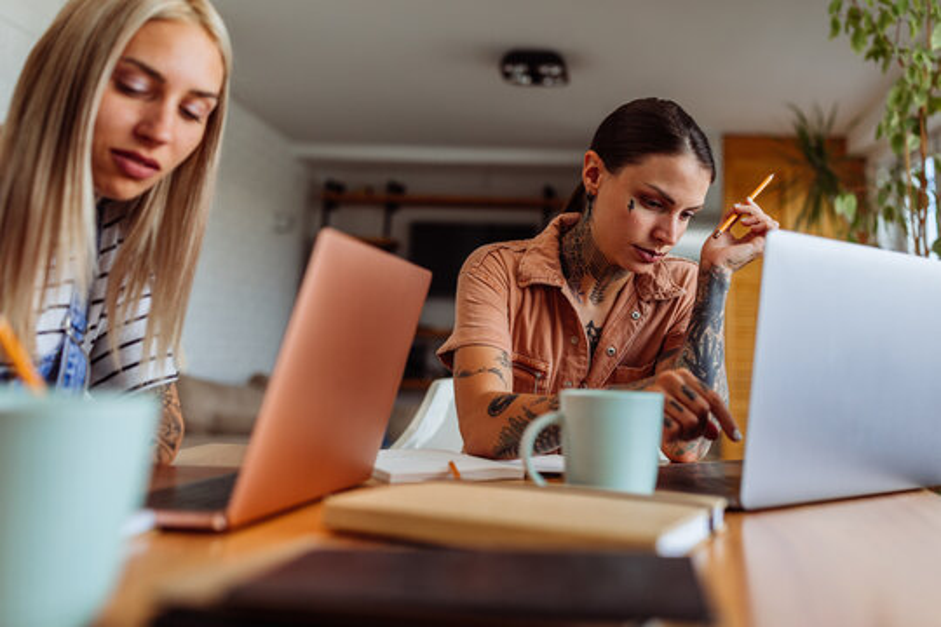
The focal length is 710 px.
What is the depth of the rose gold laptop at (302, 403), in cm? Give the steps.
Opposite edges: (397, 256), (210, 530)
Real span ≈ 25.1 cm
Apparent span = √((397 - 210)² + (530 - 256)²) = 332 px
Distance from the camera = focal length × real span / apparent span = 710 × 25.1 / 332 = 53.7 cm
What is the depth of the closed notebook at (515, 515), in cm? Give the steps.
Opposite edges: (323, 510), (710, 525)
Real span ≈ 25.1 cm
Apparent span = √((710 - 323)² + (525 - 510)²) = 387 px
Distance from the camera = focal length × real span / apparent span = 710 × 25.1 / 387 = 46.0 cm
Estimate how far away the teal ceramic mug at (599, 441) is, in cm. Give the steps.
Opposite edges: (519, 440), (662, 440)
Real span ≈ 12.3 cm
Apparent span = 662 - 519 = 143 px
Distance from the camera = focal length × real span / apparent span = 710 × 12.3 / 143 = 61.1 cm
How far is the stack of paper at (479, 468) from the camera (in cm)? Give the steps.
Opposite edges: (373, 466), (563, 466)
Real span ≈ 21.5 cm
Apparent span = 563 - 373 = 190 px
Distance from the camera = focal length × real span / apparent span = 710 × 21.5 / 190 = 80.3 cm
